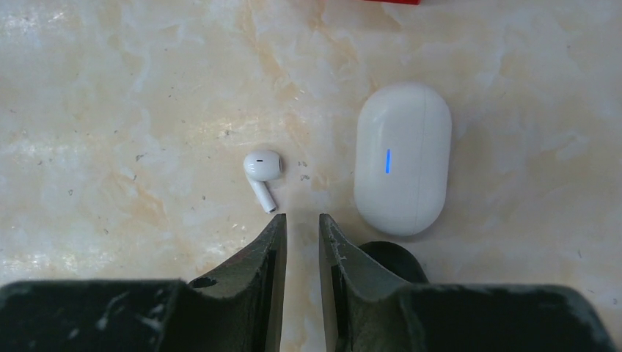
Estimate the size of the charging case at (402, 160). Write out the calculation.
Physical span ~ 6.6 cm
Edge pixels: (398, 235), (407, 82)
Span in pixels = sqrt((407 - 398)**2 + (235 - 82)**2) = 153 px
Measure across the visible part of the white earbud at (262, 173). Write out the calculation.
Physical span ~ 2.8 cm
Edge pixels: (262, 150), (262, 207)
Span in pixels = 207 - 150 = 57 px
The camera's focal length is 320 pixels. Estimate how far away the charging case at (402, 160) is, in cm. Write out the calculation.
Depth = focal length * physical span / span in pixels = 320 * 6.6 / 153 = 13.8 cm
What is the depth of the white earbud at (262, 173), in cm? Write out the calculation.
Depth = focal length * physical span / span in pixels = 320 * 2.8 / 57 = 15.7 cm
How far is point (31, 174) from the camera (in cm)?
17.4
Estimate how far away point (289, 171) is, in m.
0.159
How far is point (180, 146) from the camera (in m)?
0.163
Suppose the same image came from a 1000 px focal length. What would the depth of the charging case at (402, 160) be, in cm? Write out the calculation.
Depth = focal length * physical span / span in pixels = 1000 * 6.6 / 153 = 43.1 cm
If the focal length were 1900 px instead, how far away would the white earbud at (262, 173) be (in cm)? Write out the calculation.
Depth = focal length * physical span / span in pixels = 1900 * 2.8 / 57 = 93.3 cm
